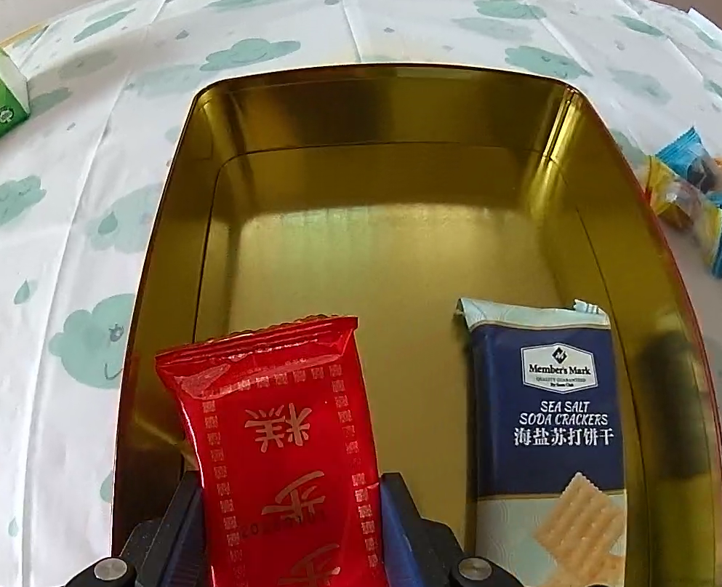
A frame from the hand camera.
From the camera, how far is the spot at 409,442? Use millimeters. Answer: 150
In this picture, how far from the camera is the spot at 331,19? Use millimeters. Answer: 306
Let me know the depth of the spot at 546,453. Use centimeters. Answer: 12.9
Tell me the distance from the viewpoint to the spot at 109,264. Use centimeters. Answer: 18.9
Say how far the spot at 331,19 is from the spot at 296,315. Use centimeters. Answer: 26.2
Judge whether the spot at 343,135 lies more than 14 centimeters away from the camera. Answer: Yes.
